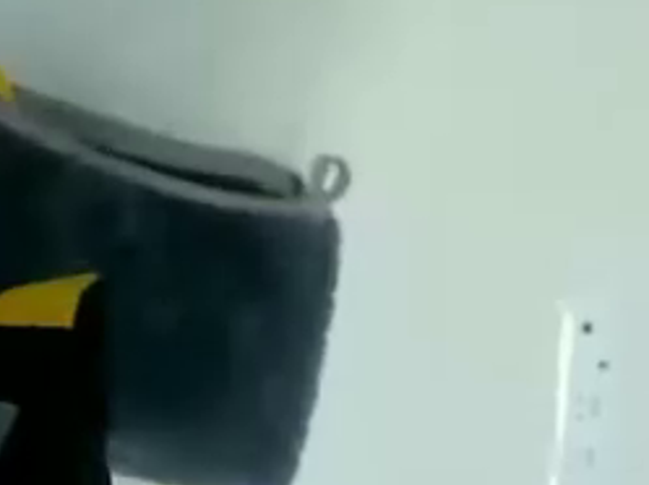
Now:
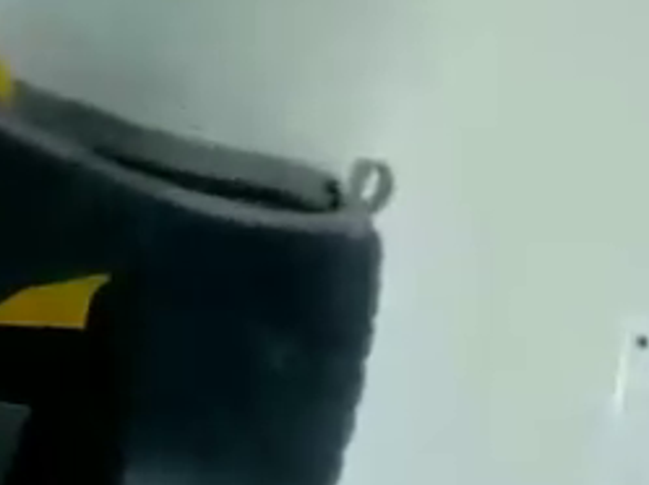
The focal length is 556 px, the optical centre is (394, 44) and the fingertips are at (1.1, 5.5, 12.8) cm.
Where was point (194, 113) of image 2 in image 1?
[165, 109]
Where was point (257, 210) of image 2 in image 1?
[227, 196]
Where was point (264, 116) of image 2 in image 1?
[229, 112]
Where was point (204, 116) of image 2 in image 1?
[175, 112]
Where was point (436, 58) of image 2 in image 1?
[389, 64]
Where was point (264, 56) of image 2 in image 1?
[230, 58]
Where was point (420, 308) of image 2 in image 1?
[380, 293]
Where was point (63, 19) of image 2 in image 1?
[48, 23]
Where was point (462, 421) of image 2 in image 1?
[419, 398]
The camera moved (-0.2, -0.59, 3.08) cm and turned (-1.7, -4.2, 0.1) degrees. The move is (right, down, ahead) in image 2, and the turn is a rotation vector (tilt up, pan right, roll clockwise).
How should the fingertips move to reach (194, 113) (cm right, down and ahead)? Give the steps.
In image 1: (165, 109)
Lens distortion: too large to triangulate
Depth ≈ 26.2 cm
Right of the camera ≈ -10.0 cm
Down from the camera ≈ 3.4 cm
Offset = (right, down, depth) - fingertips = (-10.0, 3.4, 26.2) - (1.1, 5.5, 12.8) = (-11.1, -2.1, 13.4) cm
Between the fingers? no
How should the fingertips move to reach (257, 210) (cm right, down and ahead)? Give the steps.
In image 1: (227, 196)
Lens distortion: noticeable, but triangulation still works here
Corrected for the turn = (227, 196) rotated by (1.7, 4.2, -0.1) degrees = (272, 176)
Parallax in y = 176 - 210 = -34 px
Pixels from centre = 176 - 44 = 132 px
Depth = (focal length · move down - pixels from centre · move ahead) / parallax = (556 · (-0.59) - 132 · 3.08) / (-34) = (-328.04 - 406.56) / (-34) = -734.6 / (-34) = 21.6 cm
Right of the camera ≈ -5.7 cm
Down from the camera ≈ 6.8 cm
Offset = (right, down, depth) - fingertips = (-5.7, 6.8, 21.6) - (1.1, 5.5, 12.8) = (-6.8, 1.3, 8.8) cm
Between the fingers? no
